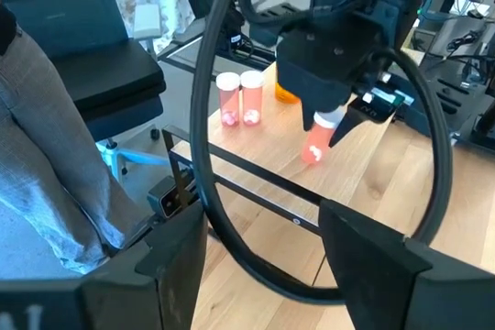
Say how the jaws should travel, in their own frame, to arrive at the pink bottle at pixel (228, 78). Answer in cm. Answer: 2.4 cm to the left; 3.0 cm up; 24.4 cm forward
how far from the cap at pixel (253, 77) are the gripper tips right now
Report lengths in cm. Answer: 24.6 cm
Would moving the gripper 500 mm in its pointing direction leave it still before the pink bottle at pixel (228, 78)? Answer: no
